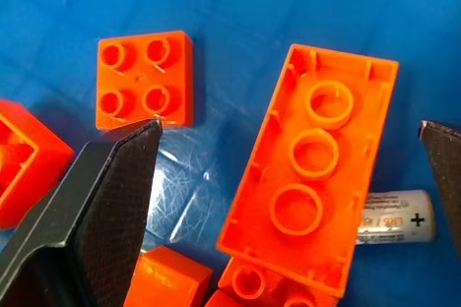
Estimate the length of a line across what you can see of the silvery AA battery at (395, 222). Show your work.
True size ≈ 1.3 cm
Opposite edges: (394, 192), (396, 242)
Apparent size = sqrt((396 - 394)^2 + (242 - 192)^2) = 50 px
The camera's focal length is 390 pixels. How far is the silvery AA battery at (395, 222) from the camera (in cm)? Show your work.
Depth = focal length * true size / apparent size = 390 * 1.3 / 50 = 10.1 cm
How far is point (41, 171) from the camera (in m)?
0.124
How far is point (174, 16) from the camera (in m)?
0.146
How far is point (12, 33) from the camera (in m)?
0.157
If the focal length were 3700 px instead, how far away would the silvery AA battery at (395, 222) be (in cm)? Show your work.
Depth = focal length * true size / apparent size = 3700 * 1.3 / 50 = 96.2 cm
